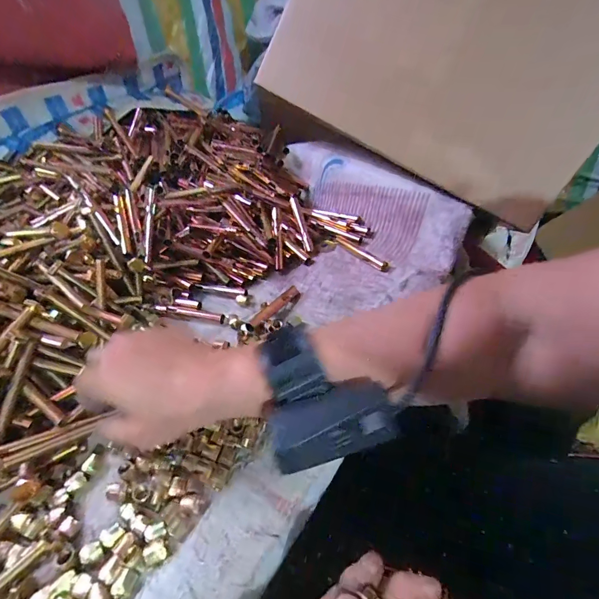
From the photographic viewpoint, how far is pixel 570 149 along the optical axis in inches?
15.63

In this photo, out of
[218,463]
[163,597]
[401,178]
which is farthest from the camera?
[401,178]

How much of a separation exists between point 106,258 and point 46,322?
0.329 ft

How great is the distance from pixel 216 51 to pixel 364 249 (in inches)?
22.62

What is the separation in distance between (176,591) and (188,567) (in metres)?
0.012

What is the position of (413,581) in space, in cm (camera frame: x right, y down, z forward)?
(6.0, 14.9, 20.1)

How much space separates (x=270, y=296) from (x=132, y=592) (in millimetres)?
287

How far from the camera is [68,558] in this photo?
9.06 inches

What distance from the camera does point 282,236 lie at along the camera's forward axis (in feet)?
1.579

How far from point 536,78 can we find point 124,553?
46.3 centimetres

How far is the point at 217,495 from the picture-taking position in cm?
25.8

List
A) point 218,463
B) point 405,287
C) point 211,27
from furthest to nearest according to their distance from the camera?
point 211,27 → point 405,287 → point 218,463

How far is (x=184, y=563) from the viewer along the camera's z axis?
22.7cm

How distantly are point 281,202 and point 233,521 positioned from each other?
0.379m

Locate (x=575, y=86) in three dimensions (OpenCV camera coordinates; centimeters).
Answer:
(24.0, -18.6, 32.8)

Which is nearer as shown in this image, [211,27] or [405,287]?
[405,287]

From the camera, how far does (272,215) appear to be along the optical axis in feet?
1.579

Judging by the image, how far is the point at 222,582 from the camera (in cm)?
22.3

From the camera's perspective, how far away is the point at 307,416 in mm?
209

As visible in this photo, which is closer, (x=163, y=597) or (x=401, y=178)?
(x=163, y=597)

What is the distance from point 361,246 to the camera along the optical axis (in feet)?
1.554

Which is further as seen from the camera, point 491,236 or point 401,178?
point 491,236

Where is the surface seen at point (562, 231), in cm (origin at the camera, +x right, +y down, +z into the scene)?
(78.0, -20.4, 112.3)
